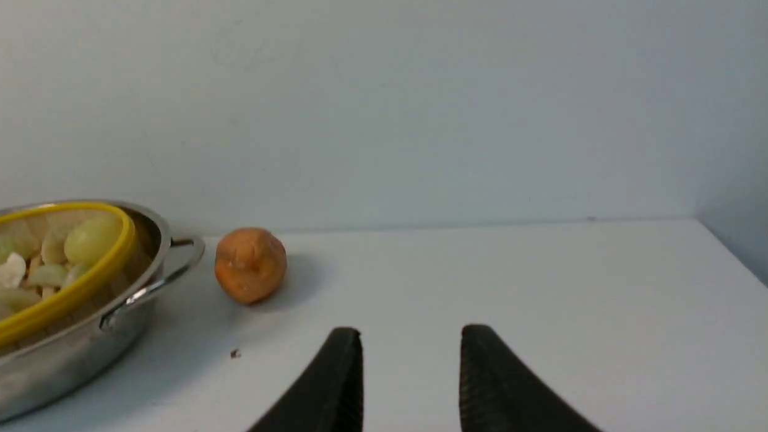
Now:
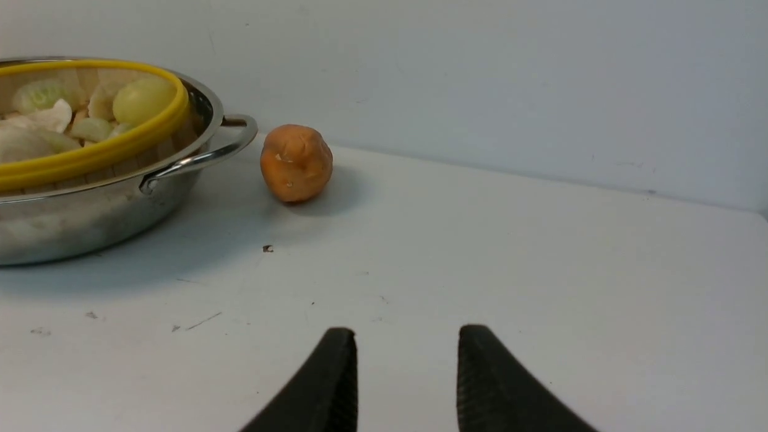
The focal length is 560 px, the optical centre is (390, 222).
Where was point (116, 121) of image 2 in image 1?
[70, 263]
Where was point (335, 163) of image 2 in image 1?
[289, 253]
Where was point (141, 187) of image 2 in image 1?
[101, 326]
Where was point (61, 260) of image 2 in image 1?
[37, 412]
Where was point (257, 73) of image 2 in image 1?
[200, 183]
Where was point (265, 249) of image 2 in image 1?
[232, 355]
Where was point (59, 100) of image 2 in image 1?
[12, 254]
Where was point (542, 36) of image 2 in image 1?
[453, 101]
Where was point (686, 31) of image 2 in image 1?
[578, 73]
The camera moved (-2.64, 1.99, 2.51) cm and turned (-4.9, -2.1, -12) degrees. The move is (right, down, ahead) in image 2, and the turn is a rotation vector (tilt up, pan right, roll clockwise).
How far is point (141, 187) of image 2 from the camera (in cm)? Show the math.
In image 1: (101, 326)
Lens distortion: small
With the camera's turn undone = (101, 326) rotated by (4.9, 2.1, 12) degrees = (119, 218)
Parallax in y = 218 - 187 = 31 px
Pixels from centre = 218 - 222 = -4 px
Depth = (focal length * move down - pixels from centre * move ahead) / parallax = (560 * 1.99 - (-4) * 2.51) / 31 = (1114.4 - (-10.04)) / 31 = 1124.44 / 31 = 36.3 cm
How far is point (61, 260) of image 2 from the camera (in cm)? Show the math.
In image 1: (37, 412)
Lens distortion: small
With the camera's turn undone = (37, 412) rotated by (4.9, 2.1, 12) degrees = (46, 285)
Parallax in y = 285 - 260 = 25 px
Pixels from centre = 285 - 222 = 63 px
Depth = (focal length * move down - pixels from centre * move ahead) / parallax = (560 * 1.99 - 63 * 2.51) / 25 = (1114.4 - 158.13) / 25 = 956.27 / 25 = 38.3 cm
